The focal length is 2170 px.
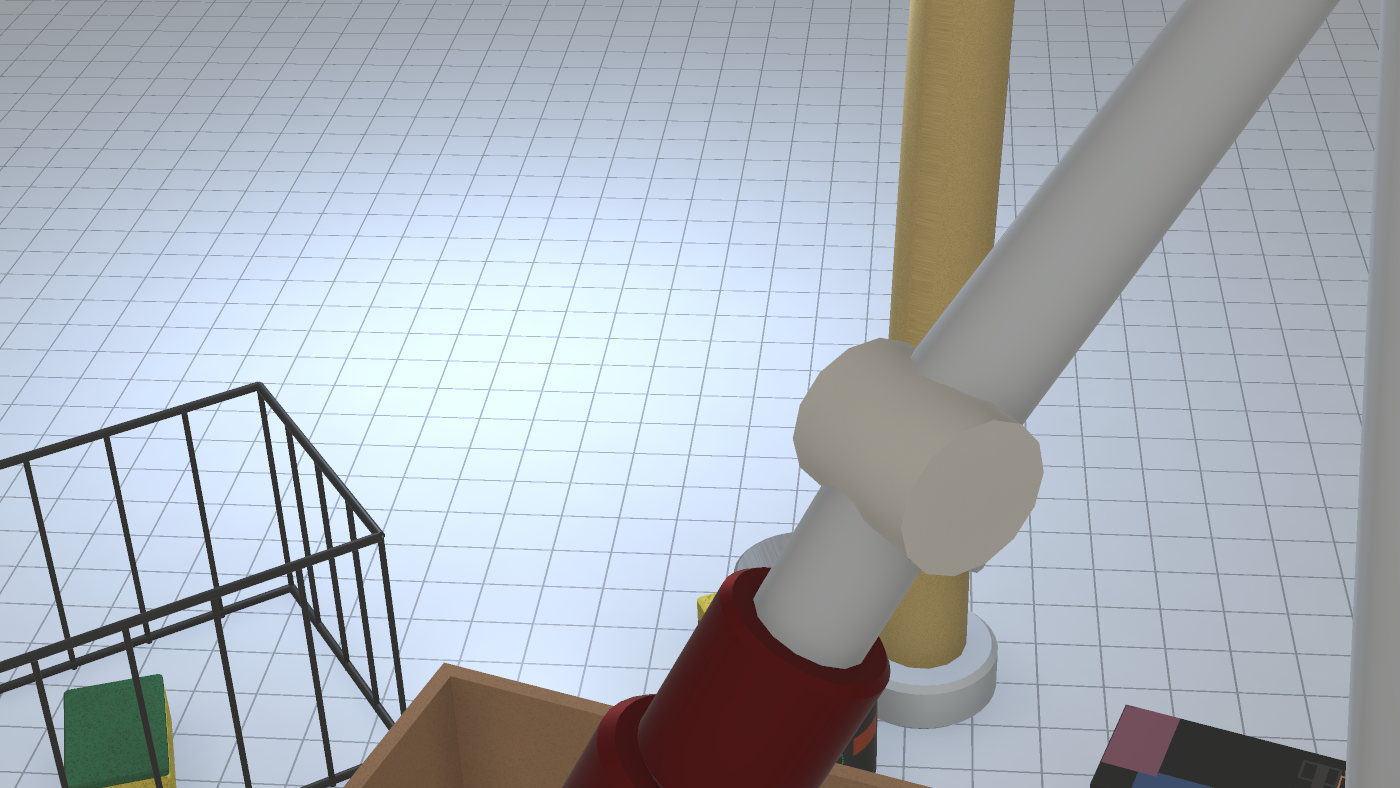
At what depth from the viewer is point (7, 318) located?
1.834 metres

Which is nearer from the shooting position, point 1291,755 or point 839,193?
point 1291,755

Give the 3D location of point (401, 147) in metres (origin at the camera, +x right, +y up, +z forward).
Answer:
(-0.288, 0.238, 2.095)

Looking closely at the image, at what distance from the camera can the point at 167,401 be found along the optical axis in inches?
67.48

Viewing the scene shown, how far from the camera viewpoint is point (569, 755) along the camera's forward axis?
1.222 m

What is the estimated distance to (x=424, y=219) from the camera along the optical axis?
1.965 m

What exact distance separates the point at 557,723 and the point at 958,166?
38.1cm

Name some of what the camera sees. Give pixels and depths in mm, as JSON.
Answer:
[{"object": "sponge", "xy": [117, 735], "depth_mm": 1317}]

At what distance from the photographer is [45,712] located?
47.11 inches

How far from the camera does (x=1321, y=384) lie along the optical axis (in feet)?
5.524

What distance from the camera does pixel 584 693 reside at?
4.583 feet

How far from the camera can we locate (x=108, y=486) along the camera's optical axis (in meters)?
1.615

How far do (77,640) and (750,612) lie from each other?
619 mm

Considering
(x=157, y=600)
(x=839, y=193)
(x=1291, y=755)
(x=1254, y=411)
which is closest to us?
(x=1291, y=755)

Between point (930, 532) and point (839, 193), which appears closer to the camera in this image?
point (930, 532)

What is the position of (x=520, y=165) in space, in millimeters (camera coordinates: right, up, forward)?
(-170, 216, 2053)

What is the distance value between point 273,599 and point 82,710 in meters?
0.185

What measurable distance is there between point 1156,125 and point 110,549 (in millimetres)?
1057
